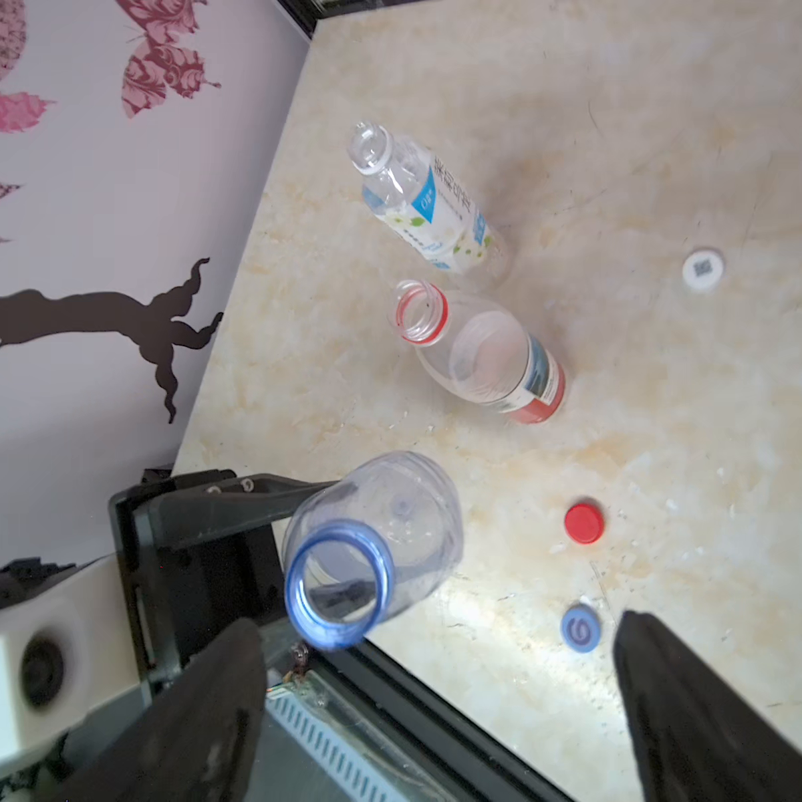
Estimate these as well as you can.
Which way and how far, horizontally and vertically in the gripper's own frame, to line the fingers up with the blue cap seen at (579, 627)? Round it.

right by 11 cm; down by 25 cm

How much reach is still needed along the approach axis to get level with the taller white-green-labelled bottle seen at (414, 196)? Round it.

28 cm

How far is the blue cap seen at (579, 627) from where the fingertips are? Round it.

33 cm

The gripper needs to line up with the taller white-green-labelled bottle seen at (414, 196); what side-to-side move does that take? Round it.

left by 2 cm

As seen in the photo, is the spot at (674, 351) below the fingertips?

no

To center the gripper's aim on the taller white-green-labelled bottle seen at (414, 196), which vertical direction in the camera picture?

up

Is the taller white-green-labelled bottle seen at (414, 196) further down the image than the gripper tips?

no

